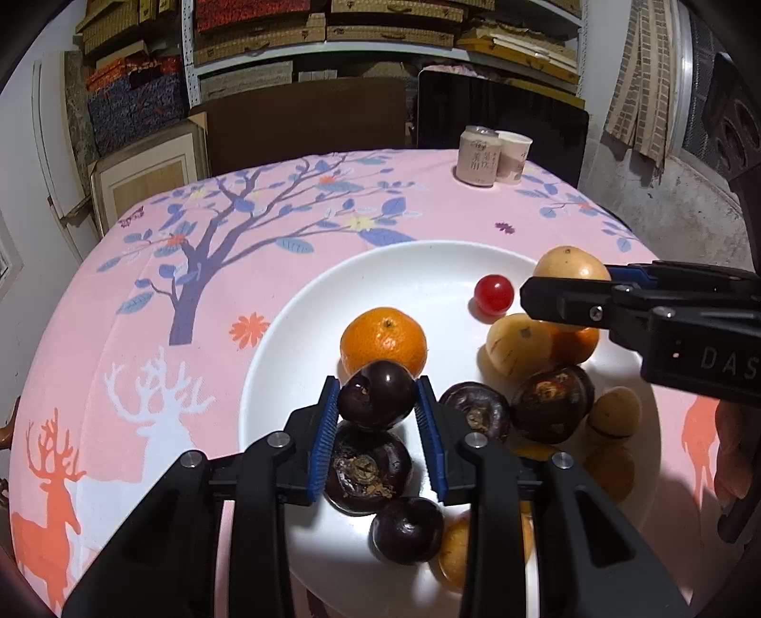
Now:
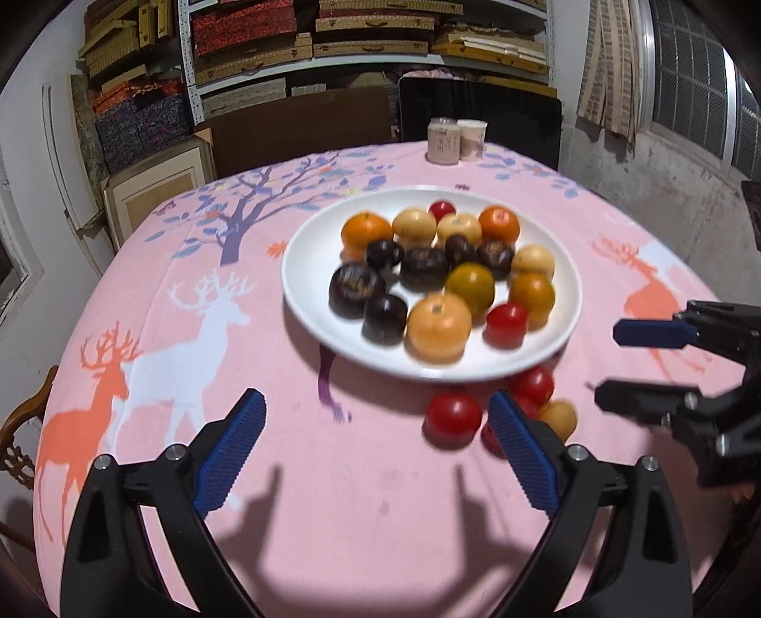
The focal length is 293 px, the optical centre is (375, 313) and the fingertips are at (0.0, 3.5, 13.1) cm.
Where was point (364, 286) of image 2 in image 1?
[376, 478]
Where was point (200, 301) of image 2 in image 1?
[142, 410]
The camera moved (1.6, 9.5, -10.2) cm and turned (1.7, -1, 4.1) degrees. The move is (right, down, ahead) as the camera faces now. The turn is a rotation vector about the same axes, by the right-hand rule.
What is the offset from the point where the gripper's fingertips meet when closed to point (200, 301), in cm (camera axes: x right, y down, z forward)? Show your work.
Same point in image 1: (142, 410)
Lens distortion: too large to triangulate
Depth ≈ 25.1 cm
Right of the camera ≈ -17.3 cm
Down from the camera ≈ -1.1 cm
From the fingertips = (right, down, depth) - fingertips = (-17.3, -1.1, 25.1) - (0.0, 3.5, 13.1) = (-17.3, -4.6, 12.0) cm
Would closing now pinch that exact spot? no
